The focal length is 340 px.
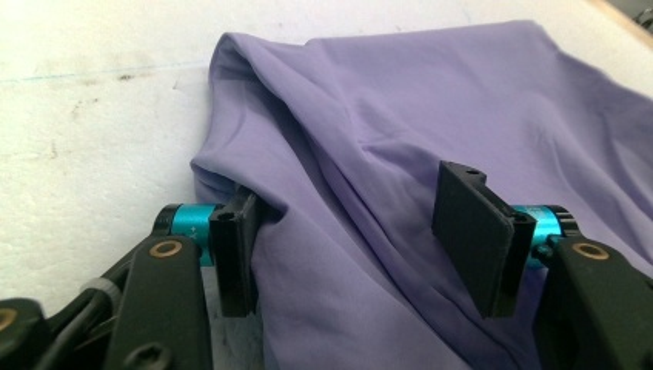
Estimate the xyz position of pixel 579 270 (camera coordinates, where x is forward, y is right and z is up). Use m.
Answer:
(0.062, 0.048, -0.016)

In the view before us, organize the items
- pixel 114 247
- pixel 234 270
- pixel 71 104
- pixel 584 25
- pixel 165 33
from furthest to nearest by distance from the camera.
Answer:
1. pixel 584 25
2. pixel 165 33
3. pixel 71 104
4. pixel 114 247
5. pixel 234 270

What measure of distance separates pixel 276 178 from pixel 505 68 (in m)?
0.164

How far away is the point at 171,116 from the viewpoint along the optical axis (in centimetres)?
12.9

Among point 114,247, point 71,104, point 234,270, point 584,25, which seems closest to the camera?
point 234,270

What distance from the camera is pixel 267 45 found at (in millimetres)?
127

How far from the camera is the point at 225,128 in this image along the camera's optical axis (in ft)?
0.337

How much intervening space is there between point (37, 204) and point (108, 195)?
0.018 m

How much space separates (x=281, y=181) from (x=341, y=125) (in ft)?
0.116

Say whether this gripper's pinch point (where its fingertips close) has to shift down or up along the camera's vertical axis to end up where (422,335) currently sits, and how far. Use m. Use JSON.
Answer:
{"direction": "down", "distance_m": 0.032}

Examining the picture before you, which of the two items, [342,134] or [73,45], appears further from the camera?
[73,45]

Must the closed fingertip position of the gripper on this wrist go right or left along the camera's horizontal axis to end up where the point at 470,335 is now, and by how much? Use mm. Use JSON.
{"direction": "right", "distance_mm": 30}

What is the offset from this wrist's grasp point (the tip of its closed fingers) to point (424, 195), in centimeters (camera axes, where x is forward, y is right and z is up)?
(0.4, 2.5, 0.4)

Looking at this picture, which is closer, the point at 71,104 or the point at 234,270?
the point at 234,270

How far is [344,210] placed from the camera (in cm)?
11.0

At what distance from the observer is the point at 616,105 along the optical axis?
18.6 centimetres

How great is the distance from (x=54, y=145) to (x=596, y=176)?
0.743ft

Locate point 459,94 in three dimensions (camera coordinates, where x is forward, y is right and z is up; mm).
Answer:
(172, 68, 46)

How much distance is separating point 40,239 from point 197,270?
66 mm

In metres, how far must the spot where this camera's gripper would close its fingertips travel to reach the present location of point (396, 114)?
0.057

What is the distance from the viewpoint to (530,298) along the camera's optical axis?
0.261 ft

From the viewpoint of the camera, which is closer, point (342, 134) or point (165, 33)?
point (342, 134)

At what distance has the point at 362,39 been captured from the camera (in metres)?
0.165

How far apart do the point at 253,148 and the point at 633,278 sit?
0.090 meters

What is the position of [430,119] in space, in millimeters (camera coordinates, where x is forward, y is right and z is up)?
(158, 49, 31)

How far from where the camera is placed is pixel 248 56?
4.49 inches

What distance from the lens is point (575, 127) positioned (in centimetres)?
18.1
